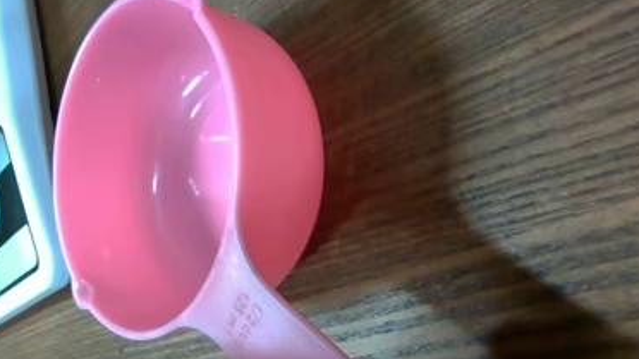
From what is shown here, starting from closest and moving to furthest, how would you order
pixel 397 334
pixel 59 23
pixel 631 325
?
pixel 631 325
pixel 397 334
pixel 59 23

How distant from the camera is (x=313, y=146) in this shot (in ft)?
0.343

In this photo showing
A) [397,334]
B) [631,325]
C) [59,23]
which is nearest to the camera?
[631,325]

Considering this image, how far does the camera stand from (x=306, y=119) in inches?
4.04

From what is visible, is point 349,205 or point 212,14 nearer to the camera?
point 212,14

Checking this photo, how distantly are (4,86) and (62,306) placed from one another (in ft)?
0.283

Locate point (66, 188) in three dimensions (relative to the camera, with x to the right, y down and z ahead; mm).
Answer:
(-61, 2, 129)

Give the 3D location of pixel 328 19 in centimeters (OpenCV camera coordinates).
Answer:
(0.2, -3.5, 12.4)

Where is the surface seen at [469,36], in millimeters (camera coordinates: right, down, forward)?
(26, -25, 104)

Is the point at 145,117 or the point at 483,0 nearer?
the point at 483,0

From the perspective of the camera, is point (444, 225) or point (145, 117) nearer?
point (444, 225)

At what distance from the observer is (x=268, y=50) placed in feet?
0.328

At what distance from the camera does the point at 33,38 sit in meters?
0.208

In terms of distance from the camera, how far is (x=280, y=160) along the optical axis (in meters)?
0.094

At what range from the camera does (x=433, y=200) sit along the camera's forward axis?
10.7 centimetres

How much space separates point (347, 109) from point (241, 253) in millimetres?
49

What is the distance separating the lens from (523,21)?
0.098 m

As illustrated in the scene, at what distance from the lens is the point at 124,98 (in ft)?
0.419

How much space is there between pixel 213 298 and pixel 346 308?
0.041m

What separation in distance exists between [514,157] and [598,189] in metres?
0.014

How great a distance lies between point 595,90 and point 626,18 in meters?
0.011

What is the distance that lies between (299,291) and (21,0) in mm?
169

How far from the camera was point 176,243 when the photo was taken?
12.9cm
